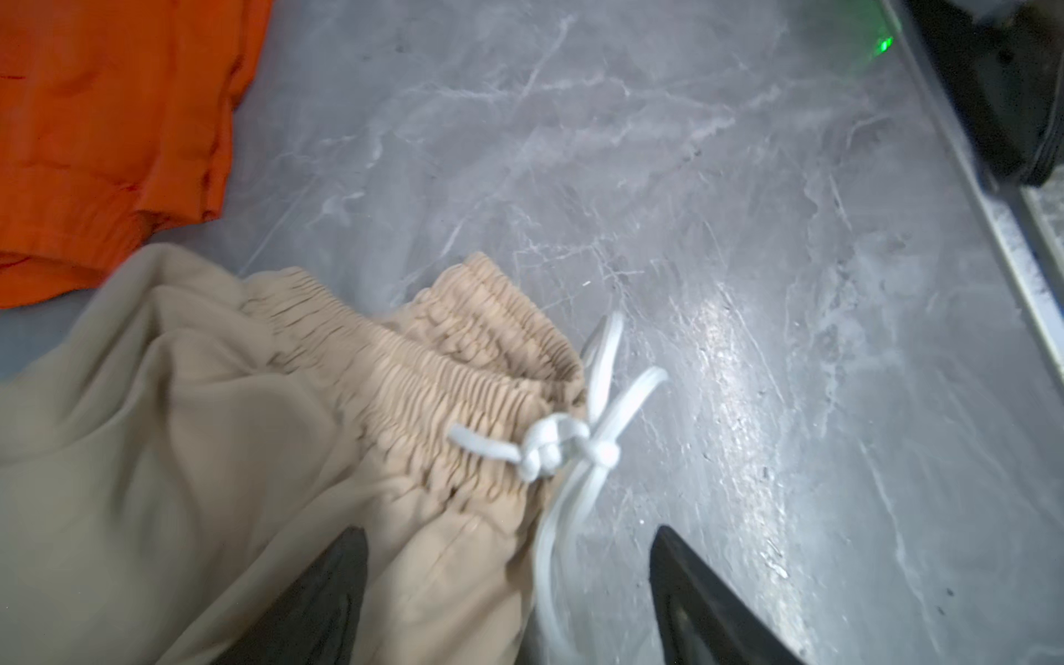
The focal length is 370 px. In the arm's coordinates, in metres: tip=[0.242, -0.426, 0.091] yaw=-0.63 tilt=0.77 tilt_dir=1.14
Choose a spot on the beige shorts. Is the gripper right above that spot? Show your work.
Beige shorts: pixel (230, 419)
Going straight down, the gripper lands at: (519, 534)
Error right in the picture: about -0.111 m
Error up in the picture: about 0.034 m
Picture right, in the arm's axes = (cos(yaw), sin(yaw)) = (cos(-0.63), sin(-0.63)) = (0.808, -0.589)
Picture up, in the arm's axes = (-sin(yaw), cos(yaw)) = (0.589, 0.808)
Move = error right * picture right + error up * picture up = -0.111 * (0.808, -0.589) + 0.034 * (0.589, 0.808) = (-0.070, 0.093) m
Goal = tip + move = (0.242, -0.426) + (-0.070, 0.093) = (0.172, -0.333) m
Length of the move = sqrt((-0.070)^2 + 0.093^2) = 0.116 m
Lined up (within 0.02 m)? 0.116 >= 0.02, so no
